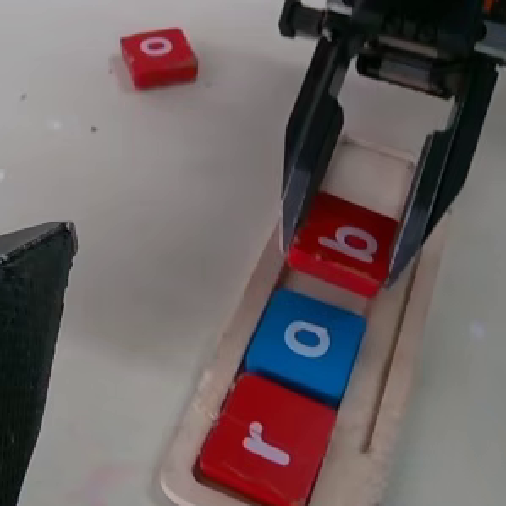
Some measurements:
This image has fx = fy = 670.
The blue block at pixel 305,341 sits 20.6 centimeters from the camera.
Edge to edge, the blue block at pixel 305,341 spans 3.0 centimeters.
